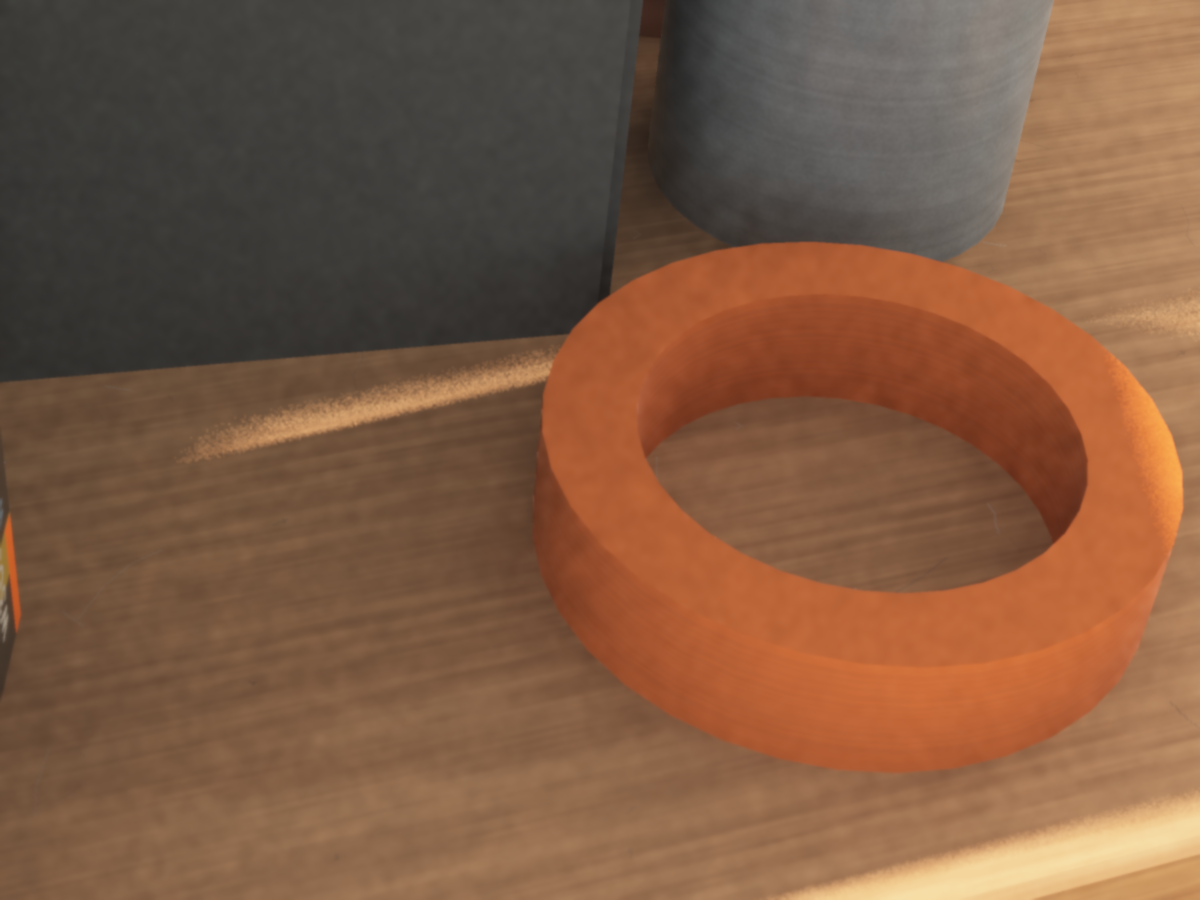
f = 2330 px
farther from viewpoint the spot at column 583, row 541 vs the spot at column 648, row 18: the spot at column 648, row 18
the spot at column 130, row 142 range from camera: 15 inches
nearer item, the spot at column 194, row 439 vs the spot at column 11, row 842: the spot at column 11, row 842
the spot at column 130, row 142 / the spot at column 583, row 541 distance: 4 inches
